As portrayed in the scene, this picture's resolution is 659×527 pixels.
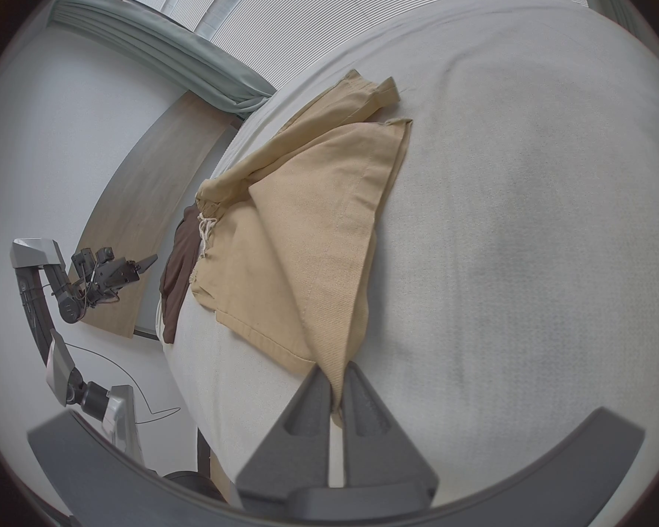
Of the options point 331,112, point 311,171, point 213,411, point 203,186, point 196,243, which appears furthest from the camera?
point 196,243

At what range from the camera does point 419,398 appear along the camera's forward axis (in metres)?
0.074

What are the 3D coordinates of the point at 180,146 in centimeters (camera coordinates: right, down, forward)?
(-85.1, -65.6, 81.9)

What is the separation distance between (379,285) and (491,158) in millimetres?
104

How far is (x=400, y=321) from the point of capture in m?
0.095

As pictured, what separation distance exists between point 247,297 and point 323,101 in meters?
0.345

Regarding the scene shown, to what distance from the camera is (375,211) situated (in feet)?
0.406

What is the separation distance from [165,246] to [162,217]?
14.8 centimetres

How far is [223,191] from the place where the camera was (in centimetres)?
29.7

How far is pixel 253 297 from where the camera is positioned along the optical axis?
0.167 meters

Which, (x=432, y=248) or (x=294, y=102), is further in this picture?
(x=294, y=102)

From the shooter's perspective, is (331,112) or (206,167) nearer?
(331,112)

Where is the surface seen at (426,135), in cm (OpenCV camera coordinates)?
(7.4, -9.7, 12.0)

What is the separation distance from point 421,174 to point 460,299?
0.276 feet

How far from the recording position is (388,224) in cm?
11.9

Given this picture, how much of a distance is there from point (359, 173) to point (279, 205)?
0.060m

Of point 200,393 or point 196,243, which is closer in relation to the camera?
point 200,393

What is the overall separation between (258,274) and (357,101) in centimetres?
18.9

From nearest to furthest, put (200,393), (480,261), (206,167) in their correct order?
(480,261) → (200,393) → (206,167)

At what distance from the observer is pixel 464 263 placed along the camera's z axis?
0.269ft

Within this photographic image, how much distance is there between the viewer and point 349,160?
0.132 m

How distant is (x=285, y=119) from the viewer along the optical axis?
399mm

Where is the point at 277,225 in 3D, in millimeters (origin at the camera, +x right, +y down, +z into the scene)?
(-34, -24, 121)
